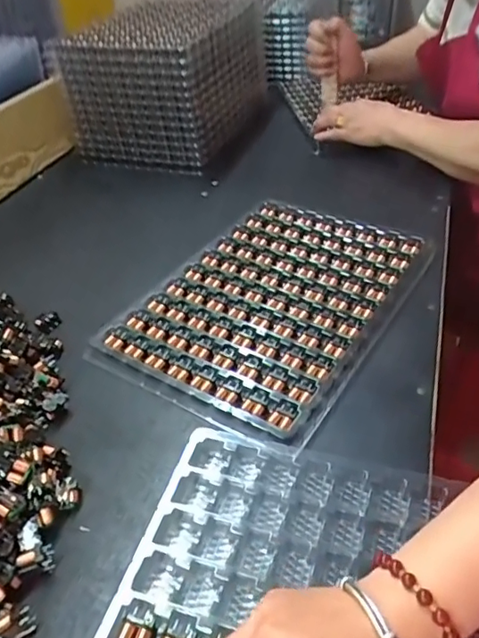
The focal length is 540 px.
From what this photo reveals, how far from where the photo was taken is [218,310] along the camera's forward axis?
22.51 inches

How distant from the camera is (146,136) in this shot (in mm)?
886

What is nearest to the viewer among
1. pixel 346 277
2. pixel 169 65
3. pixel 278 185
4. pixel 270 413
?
pixel 270 413

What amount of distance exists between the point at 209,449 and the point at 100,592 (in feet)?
0.423

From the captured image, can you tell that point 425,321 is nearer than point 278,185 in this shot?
Yes

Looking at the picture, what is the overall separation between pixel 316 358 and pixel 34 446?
0.254 m

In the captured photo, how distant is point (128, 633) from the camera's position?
33.1cm

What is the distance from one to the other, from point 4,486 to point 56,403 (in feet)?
0.324

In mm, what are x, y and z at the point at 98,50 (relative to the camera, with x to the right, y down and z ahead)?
(-213, -407, 819)

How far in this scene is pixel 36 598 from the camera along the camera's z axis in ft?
1.196

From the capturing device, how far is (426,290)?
57.0 centimetres

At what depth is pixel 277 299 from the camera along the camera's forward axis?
57.6 centimetres

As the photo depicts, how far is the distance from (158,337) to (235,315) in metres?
0.082

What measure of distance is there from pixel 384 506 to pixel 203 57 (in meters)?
0.742

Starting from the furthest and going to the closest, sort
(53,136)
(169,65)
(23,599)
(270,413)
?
(53,136), (169,65), (270,413), (23,599)

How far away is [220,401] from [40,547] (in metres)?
0.175

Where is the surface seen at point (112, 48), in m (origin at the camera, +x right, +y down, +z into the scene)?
(-0.190, -0.406, 0.812)

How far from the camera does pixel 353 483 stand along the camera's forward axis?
40.1 centimetres

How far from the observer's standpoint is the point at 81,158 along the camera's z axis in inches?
37.29

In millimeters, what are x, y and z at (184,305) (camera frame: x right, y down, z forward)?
(-60, -14, 581)

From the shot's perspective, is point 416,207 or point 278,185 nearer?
point 416,207

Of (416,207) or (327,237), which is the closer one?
(327,237)

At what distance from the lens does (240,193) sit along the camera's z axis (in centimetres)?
89.6
